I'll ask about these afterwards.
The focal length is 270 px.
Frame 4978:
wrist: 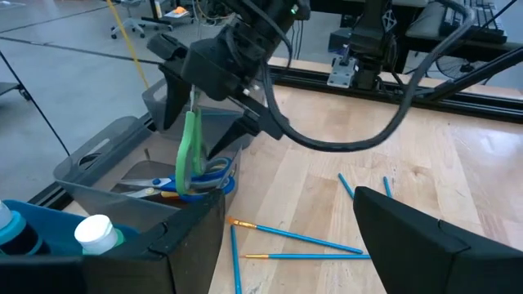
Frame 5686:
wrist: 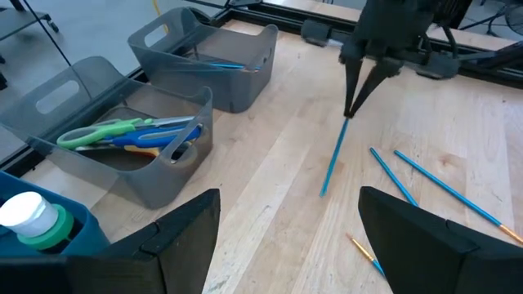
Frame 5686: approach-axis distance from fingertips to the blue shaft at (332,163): 21.1 cm
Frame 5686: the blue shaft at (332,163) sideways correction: 7.5 cm right
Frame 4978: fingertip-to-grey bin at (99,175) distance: 38.7 cm
